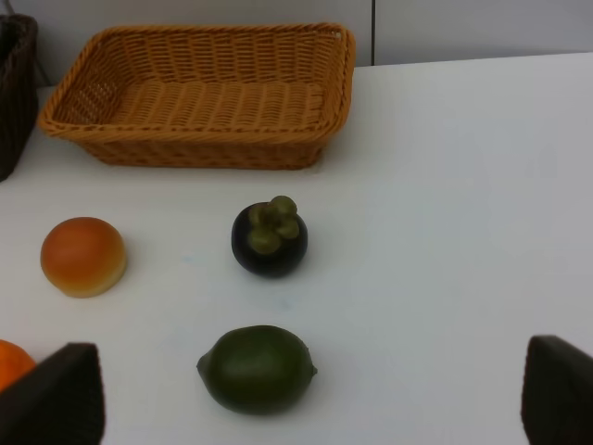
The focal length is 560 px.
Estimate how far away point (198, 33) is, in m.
0.641
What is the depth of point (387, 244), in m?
0.488
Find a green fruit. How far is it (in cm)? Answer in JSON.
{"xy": [257, 368], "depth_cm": 36.2}
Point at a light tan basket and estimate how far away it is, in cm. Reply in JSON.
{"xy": [199, 149], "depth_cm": 53.5}
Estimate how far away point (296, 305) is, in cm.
45.2
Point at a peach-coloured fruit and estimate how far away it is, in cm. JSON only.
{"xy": [83, 255], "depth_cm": 44.7}
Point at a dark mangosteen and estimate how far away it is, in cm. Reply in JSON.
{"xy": [270, 237], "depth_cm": 43.5}
